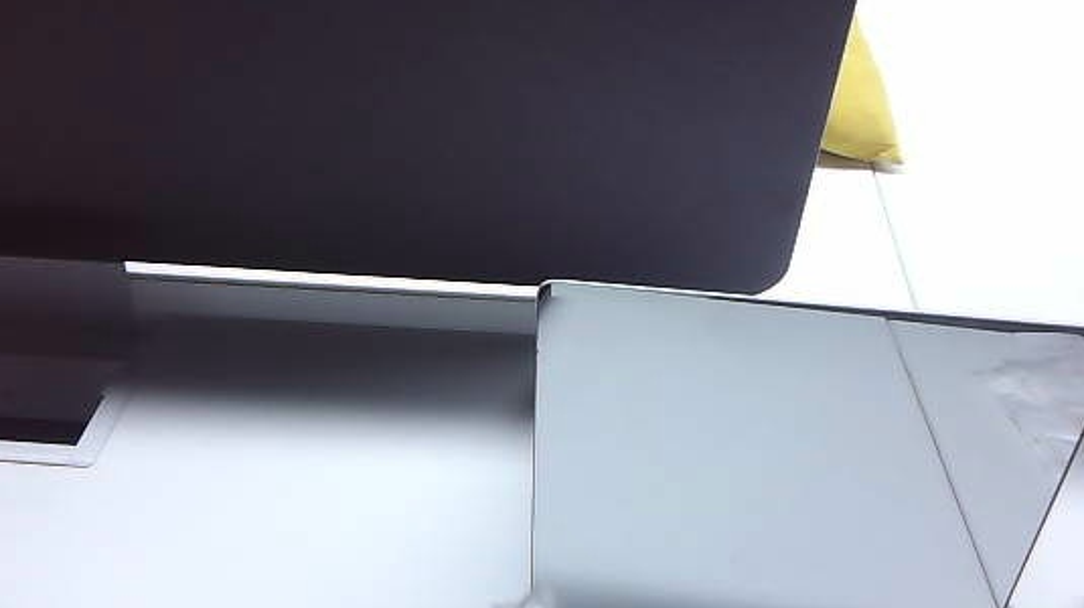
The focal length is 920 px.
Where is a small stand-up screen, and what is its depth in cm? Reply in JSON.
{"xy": [750, 495], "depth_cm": 35.0}
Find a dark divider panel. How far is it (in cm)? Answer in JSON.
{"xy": [388, 11], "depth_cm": 48.5}
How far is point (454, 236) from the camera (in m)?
0.583
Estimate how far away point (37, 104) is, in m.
0.553
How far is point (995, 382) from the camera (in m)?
0.309
